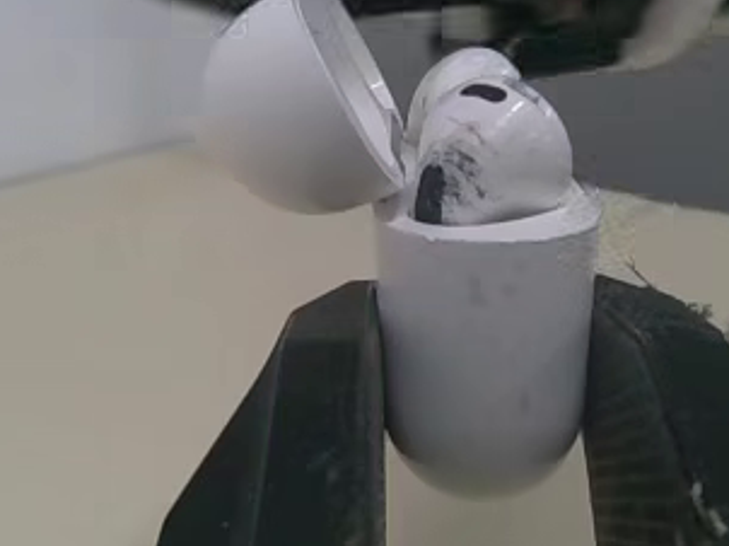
<question>Where should a robot be, right or left of the white earbud case seen at (479, 353), to push it away from the side edge of the picture it's nearest?</question>
<answer>right</answer>
<question>Would a person facing the camera need to reach to their left to get the white earbud case seen at (479, 353)?</question>
<answer>yes</answer>
